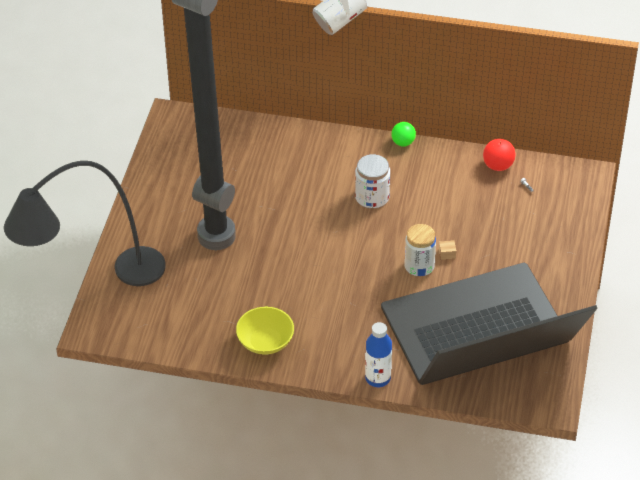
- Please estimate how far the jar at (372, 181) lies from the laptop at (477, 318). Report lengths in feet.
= 1.3
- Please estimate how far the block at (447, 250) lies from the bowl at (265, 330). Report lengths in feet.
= 1.5
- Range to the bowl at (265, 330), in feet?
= 13.0
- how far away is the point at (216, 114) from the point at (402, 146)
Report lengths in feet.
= 2.1
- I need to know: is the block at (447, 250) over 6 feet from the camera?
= Yes
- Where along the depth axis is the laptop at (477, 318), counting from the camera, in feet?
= 13.1
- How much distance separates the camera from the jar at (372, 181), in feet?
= 13.6
